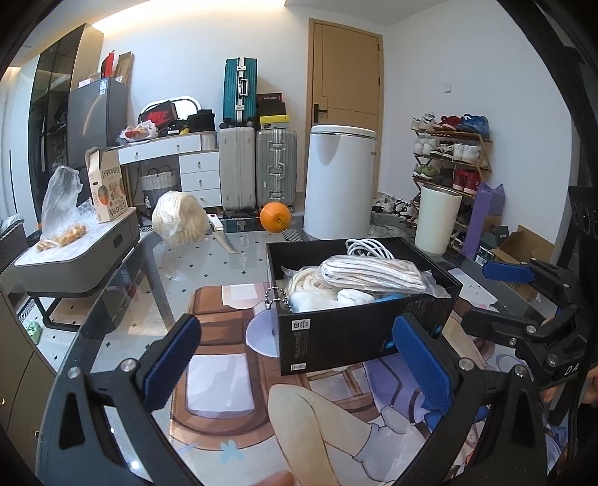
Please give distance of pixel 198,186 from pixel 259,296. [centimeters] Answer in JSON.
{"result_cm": 176.4}
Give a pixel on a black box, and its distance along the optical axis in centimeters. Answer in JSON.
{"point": [348, 333], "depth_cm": 16.6}
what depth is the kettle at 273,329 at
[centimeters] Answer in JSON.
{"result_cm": null}
